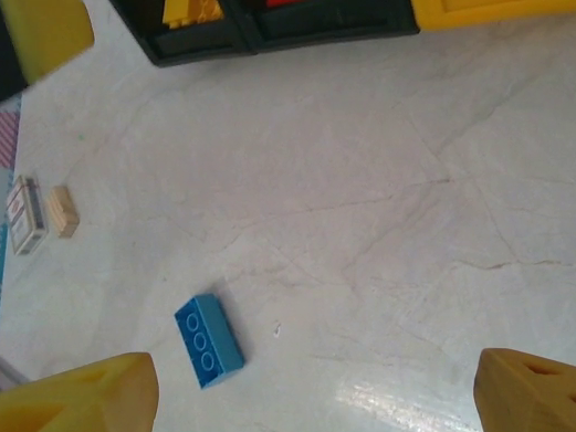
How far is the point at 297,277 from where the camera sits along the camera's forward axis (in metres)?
0.305

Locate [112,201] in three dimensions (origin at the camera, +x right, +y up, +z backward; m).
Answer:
(-0.185, 0.015, -0.465)

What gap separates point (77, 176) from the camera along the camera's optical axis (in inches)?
20.28

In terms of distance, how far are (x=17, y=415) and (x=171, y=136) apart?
14.01 inches

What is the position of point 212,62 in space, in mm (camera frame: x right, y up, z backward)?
(-65, 133, -375)

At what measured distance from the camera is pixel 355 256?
10.91 inches

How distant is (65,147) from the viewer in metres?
0.540

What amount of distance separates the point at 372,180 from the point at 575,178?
0.364 ft

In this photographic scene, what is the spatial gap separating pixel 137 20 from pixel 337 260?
254mm

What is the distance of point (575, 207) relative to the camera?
20.2cm

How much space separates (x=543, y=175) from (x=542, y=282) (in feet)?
0.176

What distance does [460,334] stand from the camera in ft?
0.764

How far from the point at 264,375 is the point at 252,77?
0.227 metres

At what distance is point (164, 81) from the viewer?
41.9 centimetres

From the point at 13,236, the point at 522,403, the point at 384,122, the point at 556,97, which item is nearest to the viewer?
the point at 522,403

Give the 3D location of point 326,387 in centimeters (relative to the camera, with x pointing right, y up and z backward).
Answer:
(2.6, -11.3, -28.5)

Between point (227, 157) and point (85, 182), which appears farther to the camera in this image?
point (85, 182)

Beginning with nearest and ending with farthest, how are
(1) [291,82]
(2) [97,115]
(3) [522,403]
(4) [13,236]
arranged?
(3) [522,403]
(1) [291,82]
(2) [97,115]
(4) [13,236]

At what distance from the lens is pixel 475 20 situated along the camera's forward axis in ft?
0.675

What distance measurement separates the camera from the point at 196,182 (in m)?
0.381

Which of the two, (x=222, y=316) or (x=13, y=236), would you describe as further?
(x=13, y=236)

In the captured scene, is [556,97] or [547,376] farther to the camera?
[556,97]

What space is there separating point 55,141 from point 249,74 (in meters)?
0.338
